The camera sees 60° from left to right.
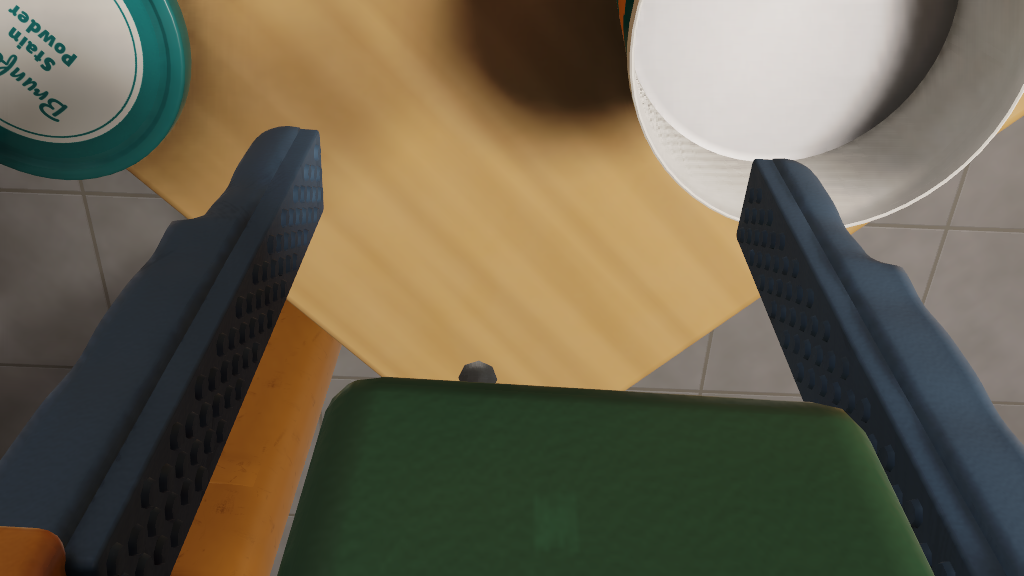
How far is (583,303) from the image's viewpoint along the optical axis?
1.348ft

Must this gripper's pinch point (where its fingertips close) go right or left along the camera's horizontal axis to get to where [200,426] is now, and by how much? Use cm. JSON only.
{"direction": "left", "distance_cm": 4.1}

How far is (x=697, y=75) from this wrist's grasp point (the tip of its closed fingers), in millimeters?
126

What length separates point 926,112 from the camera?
0.863ft

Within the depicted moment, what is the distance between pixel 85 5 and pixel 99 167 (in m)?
0.064

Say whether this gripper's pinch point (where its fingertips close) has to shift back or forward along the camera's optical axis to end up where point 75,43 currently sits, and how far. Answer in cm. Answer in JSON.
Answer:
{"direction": "forward", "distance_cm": 16.3}

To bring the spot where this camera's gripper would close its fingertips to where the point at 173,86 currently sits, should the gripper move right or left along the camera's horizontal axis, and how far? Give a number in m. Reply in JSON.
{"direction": "left", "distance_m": 0.133}

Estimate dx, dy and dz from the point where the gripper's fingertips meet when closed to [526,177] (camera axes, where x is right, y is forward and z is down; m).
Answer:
(0.002, 0.211, -0.028)

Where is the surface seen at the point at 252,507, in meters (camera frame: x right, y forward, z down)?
(-0.218, 0.743, 0.184)

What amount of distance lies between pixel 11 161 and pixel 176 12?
0.095m

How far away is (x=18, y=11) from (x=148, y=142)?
0.206 ft

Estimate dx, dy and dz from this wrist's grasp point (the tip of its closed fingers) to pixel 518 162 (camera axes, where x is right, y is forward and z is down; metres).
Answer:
(-0.001, 0.208, -0.034)

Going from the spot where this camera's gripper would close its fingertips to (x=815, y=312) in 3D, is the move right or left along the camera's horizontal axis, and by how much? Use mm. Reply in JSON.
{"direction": "right", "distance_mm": 39}

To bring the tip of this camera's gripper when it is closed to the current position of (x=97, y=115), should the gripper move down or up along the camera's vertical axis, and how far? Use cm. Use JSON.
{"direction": "up", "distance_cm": 4.7}

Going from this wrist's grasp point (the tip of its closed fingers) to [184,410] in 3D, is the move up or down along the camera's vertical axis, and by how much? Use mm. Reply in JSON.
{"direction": "down", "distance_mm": 33}

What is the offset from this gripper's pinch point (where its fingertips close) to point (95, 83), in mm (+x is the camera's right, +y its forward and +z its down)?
(-163, 171, -58)

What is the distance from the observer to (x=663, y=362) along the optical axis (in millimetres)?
428

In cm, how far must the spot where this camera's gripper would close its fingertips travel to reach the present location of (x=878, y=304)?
6.9

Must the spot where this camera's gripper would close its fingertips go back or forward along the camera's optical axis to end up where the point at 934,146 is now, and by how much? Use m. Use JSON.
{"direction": "forward", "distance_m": 0.085}

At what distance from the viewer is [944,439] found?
9.8cm
